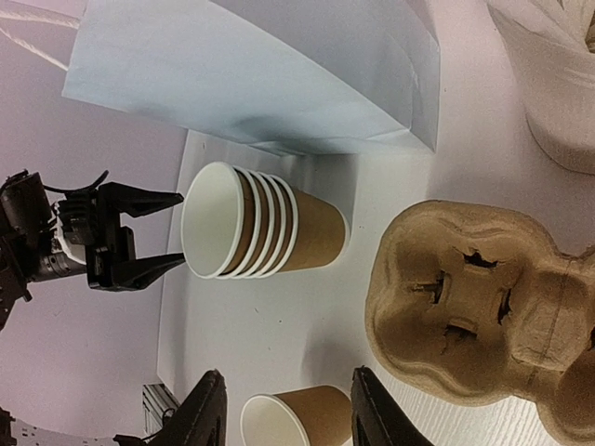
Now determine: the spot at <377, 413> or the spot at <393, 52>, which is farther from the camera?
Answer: the spot at <393, 52>
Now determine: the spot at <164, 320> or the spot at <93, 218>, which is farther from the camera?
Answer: the spot at <164, 320>
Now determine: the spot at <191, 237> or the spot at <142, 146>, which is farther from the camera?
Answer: the spot at <142, 146>
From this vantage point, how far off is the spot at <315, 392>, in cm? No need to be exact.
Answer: 27 cm
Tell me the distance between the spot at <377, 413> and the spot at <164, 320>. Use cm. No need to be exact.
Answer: 65 cm
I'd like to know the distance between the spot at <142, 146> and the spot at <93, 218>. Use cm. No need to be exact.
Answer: 35 cm
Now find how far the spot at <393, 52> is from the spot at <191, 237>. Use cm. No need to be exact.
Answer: 22 cm
